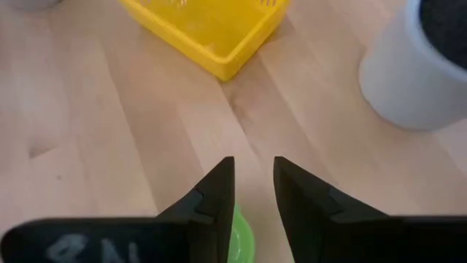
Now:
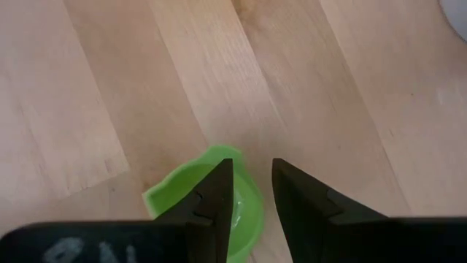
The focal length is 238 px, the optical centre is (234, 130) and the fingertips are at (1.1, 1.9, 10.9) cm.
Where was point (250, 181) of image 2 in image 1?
[244, 221]
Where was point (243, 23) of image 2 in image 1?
[236, 114]
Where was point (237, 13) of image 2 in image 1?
[232, 108]
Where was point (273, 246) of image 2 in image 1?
out of view
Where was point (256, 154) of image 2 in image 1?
[248, 199]
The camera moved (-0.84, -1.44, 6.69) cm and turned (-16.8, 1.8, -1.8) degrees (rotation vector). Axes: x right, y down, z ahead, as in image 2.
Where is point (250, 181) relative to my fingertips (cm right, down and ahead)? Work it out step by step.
Same point in image 1: (244, 221)
Lens distortion: small
Without the rotation = (244, 221) rotated by (16.8, -1.8, 1.8) degrees = (234, 147)
Disparity in y = 147 - 181 = -34 px
Pixels from centre = 147 - 130 = 17 px
Depth = (focal length × move down - pixels from centre × move ahead) / disparity = (238 × (-1.44) - 17 × 6.69) / (-34) = (-342.72 - 113.73) / (-34) = -456.45 / (-34) = 13.4 cm
Right of the camera = (x - centre x) × depth / focal length = (250 - 234) × 13.4 / 238 = 0.9 cm
Down from the camera = (y - centre y) × depth / focal length = (181 - 130) × 13.4 / 238 = 2.9 cm
From the fingertips = (right, down, depth) - fingertips = (0.9, 2.9, 13.4) - (1.1, 1.9, 10.9) = (-0.2, 1.0, 2.5) cm
Between the fingers? no
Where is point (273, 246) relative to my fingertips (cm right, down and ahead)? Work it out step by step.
Same point in image 1: out of view, so can't triangulate
Estimated depth ≈ 13.6 cm
Right of the camera = (x - centre x) × depth / focal length = (273 - 234) × 13.6 / 238 = 2.2 cm
Down from the camera = (y - centre y) × depth / focal length = (246 - 130) × 13.6 / 238 = 6.6 cm
From the fingertips = (right, down, depth) - fingertips = (2.2, 6.6, 13.6) - (1.1, 1.9, 10.9) = (1.1, 4.7, 2.7) cm
Between the fingers? no
